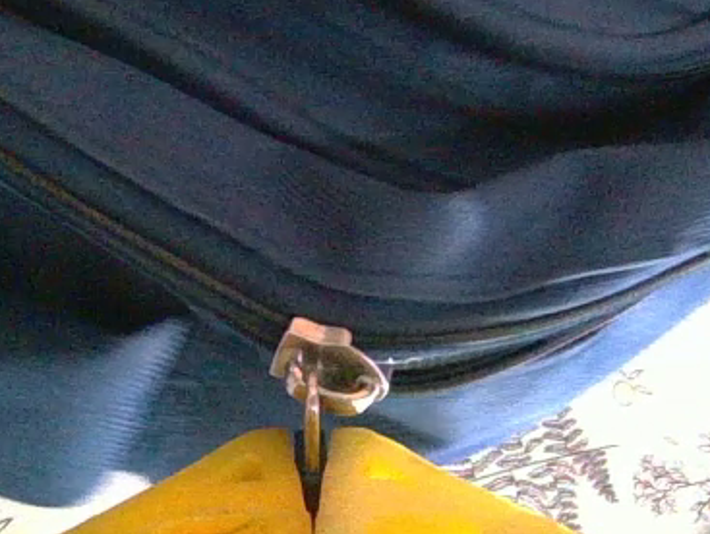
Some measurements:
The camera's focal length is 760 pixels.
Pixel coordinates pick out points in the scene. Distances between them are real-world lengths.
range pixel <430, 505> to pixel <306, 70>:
0.08 m
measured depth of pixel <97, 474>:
0.16 m
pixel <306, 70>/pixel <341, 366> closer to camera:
pixel <341, 366>
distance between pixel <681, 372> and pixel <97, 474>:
0.19 m
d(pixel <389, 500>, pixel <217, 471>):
0.02 m
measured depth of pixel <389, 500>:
0.08 m
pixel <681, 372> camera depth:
0.26 m
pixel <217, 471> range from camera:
0.08 m
